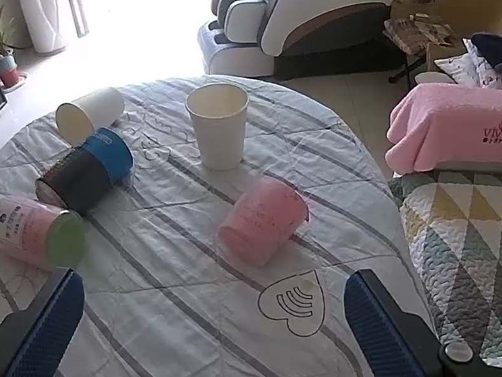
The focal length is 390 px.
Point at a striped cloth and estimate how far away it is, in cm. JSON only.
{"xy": [188, 341], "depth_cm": 31.4}
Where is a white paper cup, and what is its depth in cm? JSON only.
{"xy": [218, 128], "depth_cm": 42.9}
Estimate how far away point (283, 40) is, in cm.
182.4
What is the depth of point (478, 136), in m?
0.807
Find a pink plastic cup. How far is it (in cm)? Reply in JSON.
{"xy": [261, 220], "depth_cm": 34.6}
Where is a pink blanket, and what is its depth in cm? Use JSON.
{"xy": [485, 132], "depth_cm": 79.9}
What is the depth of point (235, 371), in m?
0.290
